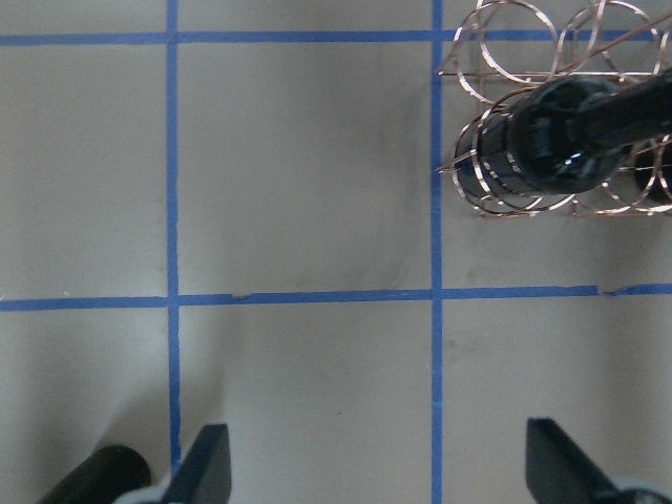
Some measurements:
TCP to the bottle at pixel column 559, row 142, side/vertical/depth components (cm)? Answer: right by 11.3 centimeters / up by 11.0 centimeters / forward by 12.6 centimeters
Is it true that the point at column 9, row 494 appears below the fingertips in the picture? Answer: yes
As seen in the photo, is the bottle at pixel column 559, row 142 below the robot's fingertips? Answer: no
